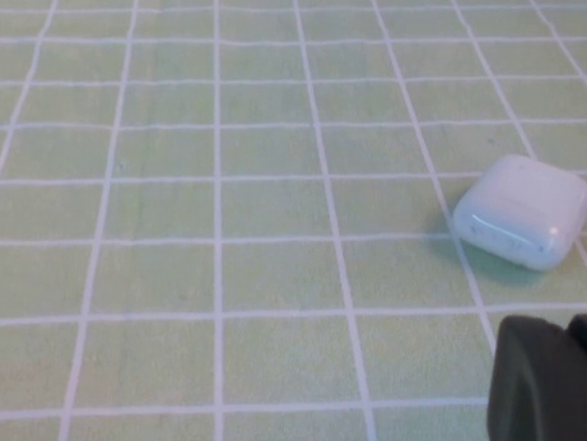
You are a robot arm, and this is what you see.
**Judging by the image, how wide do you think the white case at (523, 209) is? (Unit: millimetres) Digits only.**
43

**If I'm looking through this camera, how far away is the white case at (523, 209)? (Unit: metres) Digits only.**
0.293

